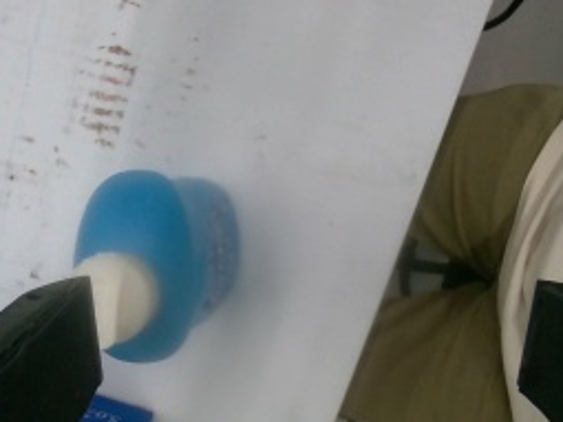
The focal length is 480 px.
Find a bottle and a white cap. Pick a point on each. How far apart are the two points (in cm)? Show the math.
Bottle: pixel (157, 248), depth ≈ 19.1 cm
White cap: pixel (124, 292), depth ≈ 16.9 cm
Gap in the image plane ≈ 1.8 cm
Depth gap = 19.1 - 16.9 = 2.2 cm
Total distance = sqrt(gap in the image plane^2 + depth gap^2) = sqrt(1.8^2 + 2.2^2) = 2.8 cm
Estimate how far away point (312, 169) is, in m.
0.348
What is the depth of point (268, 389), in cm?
37.3
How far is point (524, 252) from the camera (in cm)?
41.1
